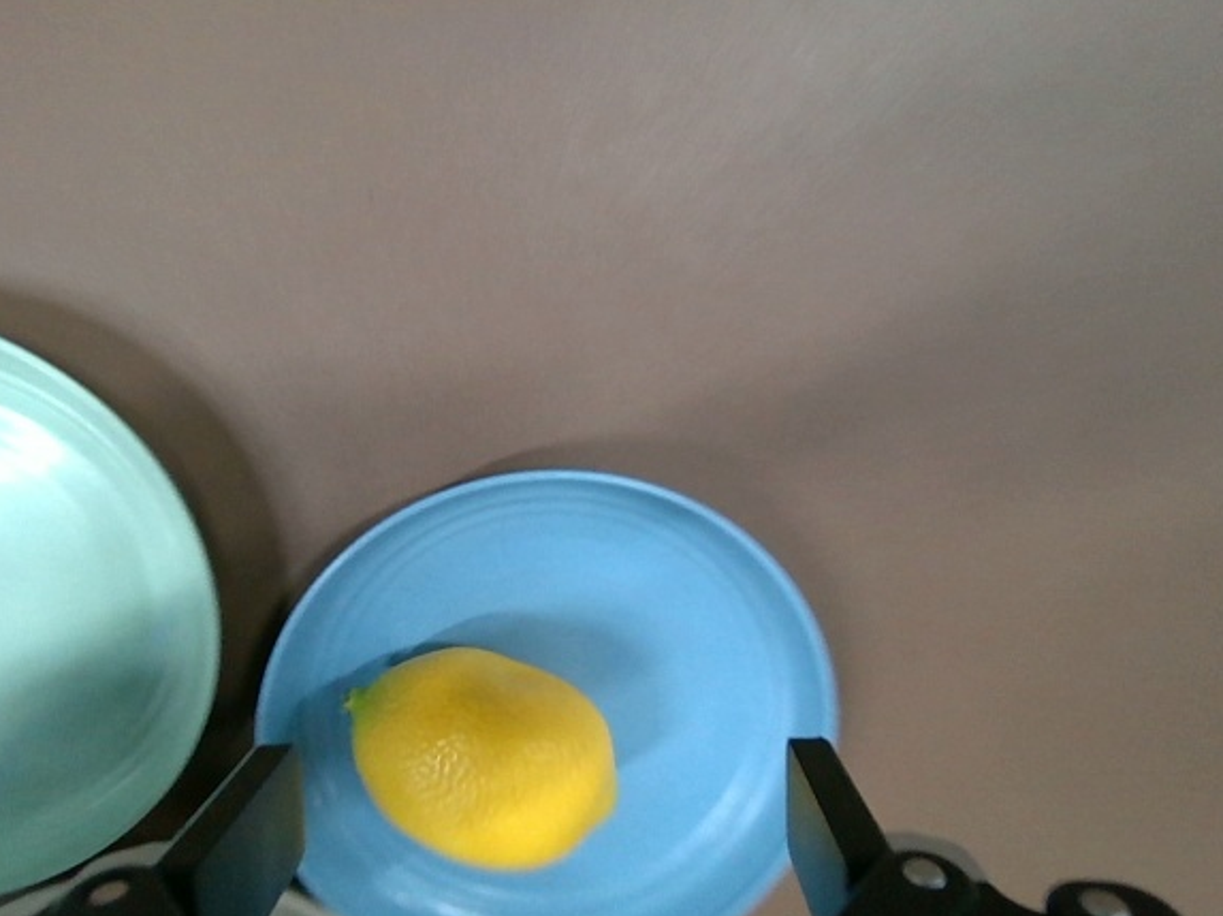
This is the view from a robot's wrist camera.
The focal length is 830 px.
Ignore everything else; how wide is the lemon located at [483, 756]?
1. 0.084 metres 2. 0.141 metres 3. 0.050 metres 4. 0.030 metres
1

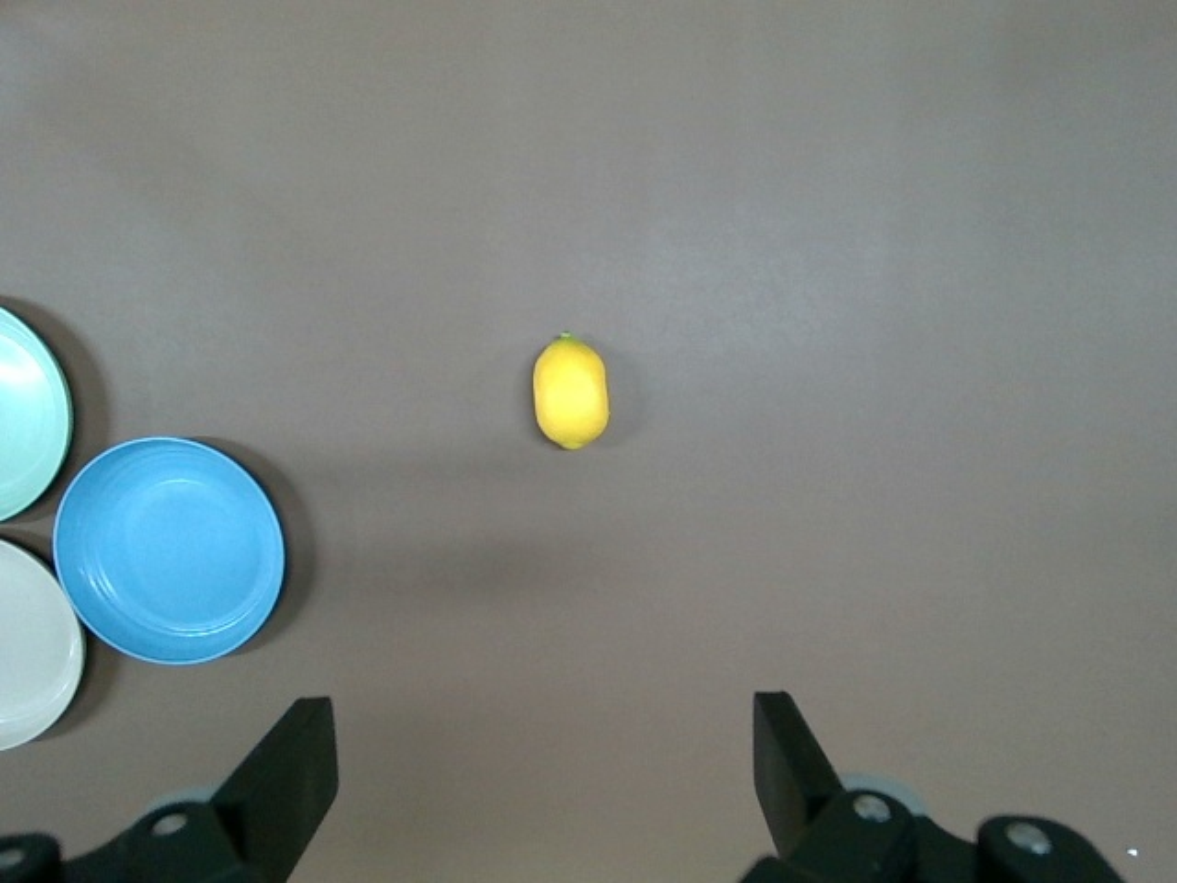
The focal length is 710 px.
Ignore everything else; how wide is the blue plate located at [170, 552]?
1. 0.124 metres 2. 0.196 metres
2

